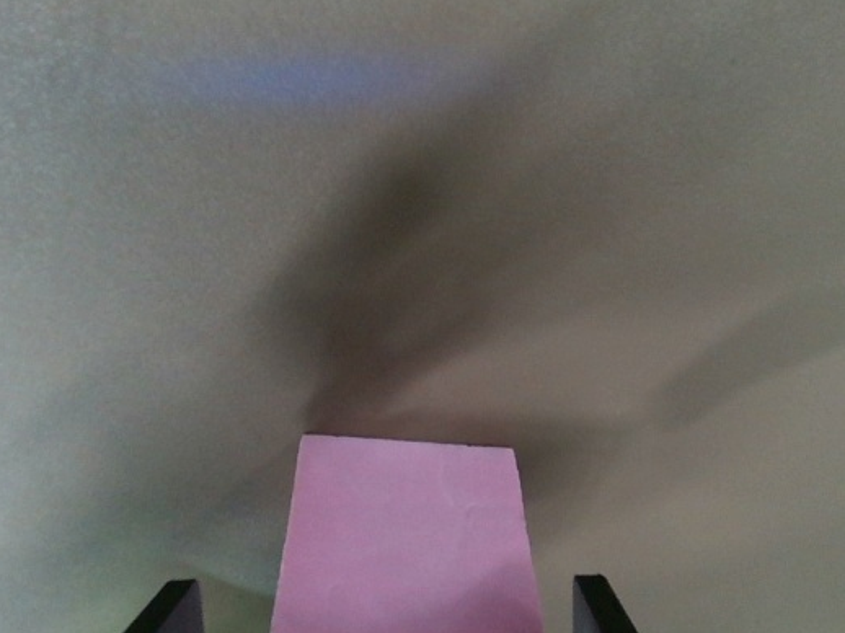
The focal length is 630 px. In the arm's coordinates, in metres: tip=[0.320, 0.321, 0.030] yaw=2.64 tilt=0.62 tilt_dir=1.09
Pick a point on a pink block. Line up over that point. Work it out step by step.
Pink block: pixel (403, 606)
Where the gripper would land: (389, 584)
Error right in the image: about 0.004 m
Error up in the image: about 0.016 m, ignoring height (the point only appears below the landing spot because of the viewpoint)
Image right, in the arm's axes = (cos(yaw), sin(yaw)) = (cos(2.64), sin(2.64)) = (-0.877, 0.481)
Image up, in the arm's axes = (-sin(yaw), cos(yaw)) = (-0.481, -0.877)
Move = error right * image right + error up * image up = 0.004 * (-0.877, 0.481) + 0.016 * (-0.481, -0.877) = (-0.011, -0.012) m
New position = tip + move = (0.320, 0.321) + (-0.011, -0.012) = (0.309, 0.309) m
Length of the move = sqrt((-0.011)^2 + (-0.012)^2) = 0.016 m
Lined up to begin with (within 0.02 m)? 0.016 < 0.02, so yes
